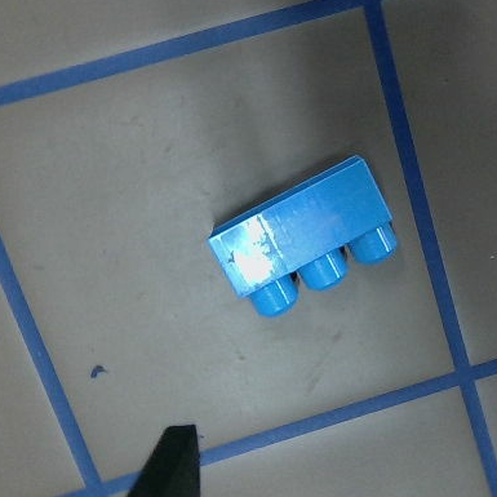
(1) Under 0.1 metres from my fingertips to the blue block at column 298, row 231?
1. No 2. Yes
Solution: 1
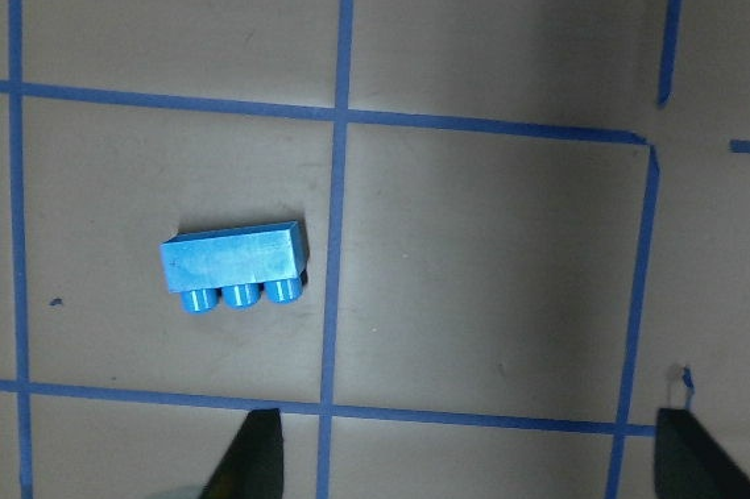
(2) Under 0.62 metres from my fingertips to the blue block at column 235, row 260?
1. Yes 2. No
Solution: 1
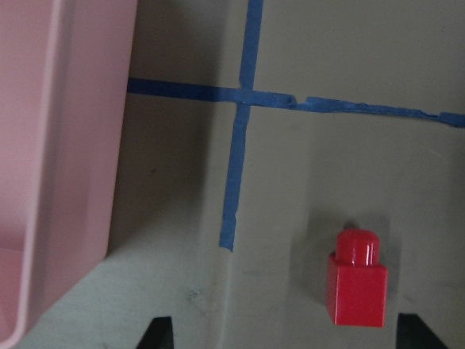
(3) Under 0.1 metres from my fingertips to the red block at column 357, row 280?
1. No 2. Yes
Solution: 2
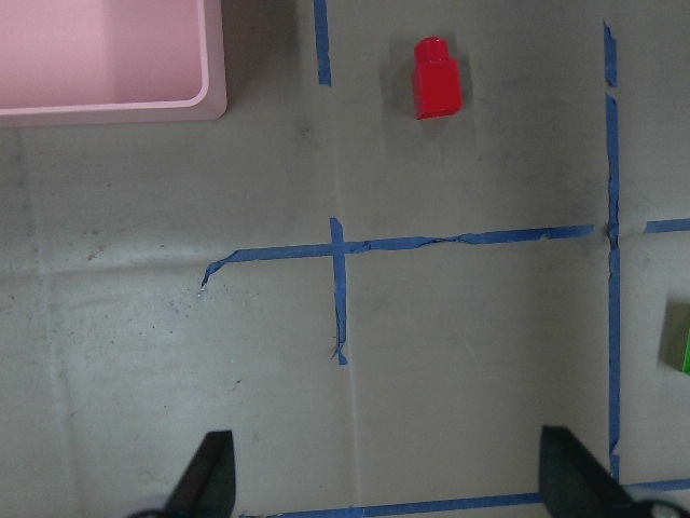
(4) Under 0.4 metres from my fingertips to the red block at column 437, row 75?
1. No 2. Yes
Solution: 2
